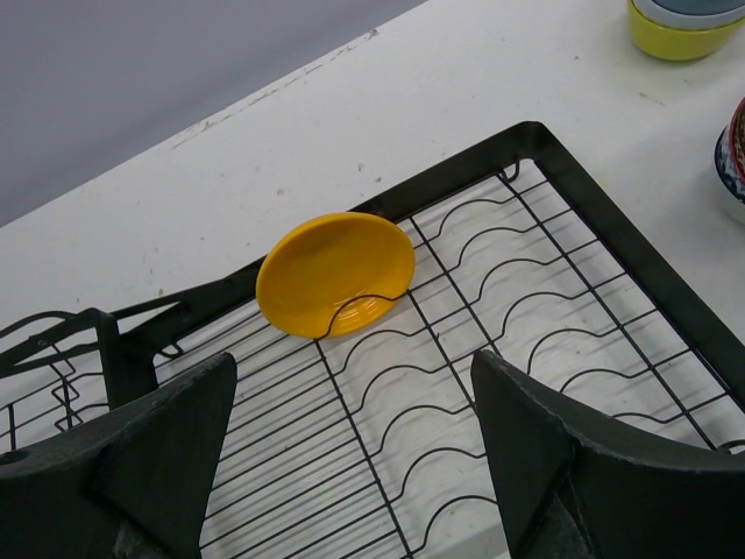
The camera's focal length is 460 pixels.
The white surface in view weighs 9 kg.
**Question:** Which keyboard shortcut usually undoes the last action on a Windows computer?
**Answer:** Ctrl+Z

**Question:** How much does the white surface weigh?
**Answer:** 9 kg

**Question:** Please say distance from gripper finger tip until the orange-yellow bowl at pixel x=334, y=274.
**Answer:** 22.5 cm

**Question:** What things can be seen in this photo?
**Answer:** A yellow bowl in a black wire dish rack, part of a yellow-green stack, part of a patterned bowl and two dark gripper fingers are on or above a white surface.

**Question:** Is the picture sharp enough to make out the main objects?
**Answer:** Yes, the picture is reasonably sharp and the main objects are clear.

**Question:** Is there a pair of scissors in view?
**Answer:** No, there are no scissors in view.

